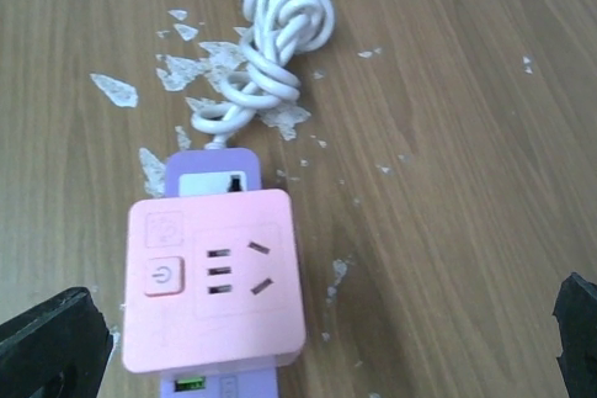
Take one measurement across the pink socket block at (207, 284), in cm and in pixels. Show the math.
Actual size ≈ 5.8 cm
Edge pixels: (126, 292), (298, 277)
Size in the image = √((298 - 126)² + (292 - 277)²) = 173 px
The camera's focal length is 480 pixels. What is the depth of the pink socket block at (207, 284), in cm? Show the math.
Depth = focal length × actual size / size in the image = 480 × 5.8 / 173 = 16.1 cm
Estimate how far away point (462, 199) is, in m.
0.296
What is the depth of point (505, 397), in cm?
24.4
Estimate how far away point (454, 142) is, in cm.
31.6
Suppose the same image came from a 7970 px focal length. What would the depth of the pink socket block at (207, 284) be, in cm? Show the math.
Depth = focal length × actual size / size in the image = 7970 × 5.8 / 173 = 267.2 cm
